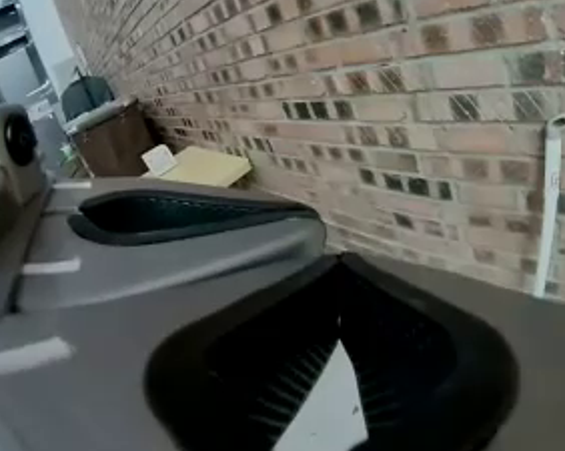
Question: What's the z-distance of the point at x=549, y=201 from the camera, in millimetres? Answer in a sentence.
Answer: From the lens, the point at x=549, y=201 is about 369 millimetres away.

Question: What's the distance to the spot at pixel x=141, y=59 from the camera position, in millimetres? Answer in a sentence.
Answer: From the look of it, the spot at pixel x=141, y=59 is 1362 millimetres from the camera.

Question: So how far away from us is the spot at pixel x=247, y=147 in this picture, in millimetres? Answer in a sentence.
Answer: From where the picture was taken, the spot at pixel x=247, y=147 is about 1040 millimetres away.

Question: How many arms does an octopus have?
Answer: Eight arms

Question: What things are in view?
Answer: Grey-and-black equipment, a brick wall, a white pole, a yellowish board, a brown box-like object

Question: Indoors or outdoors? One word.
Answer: Indoors

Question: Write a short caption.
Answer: A close view of grey equipment with black-rimmed openings beside a brick wall.

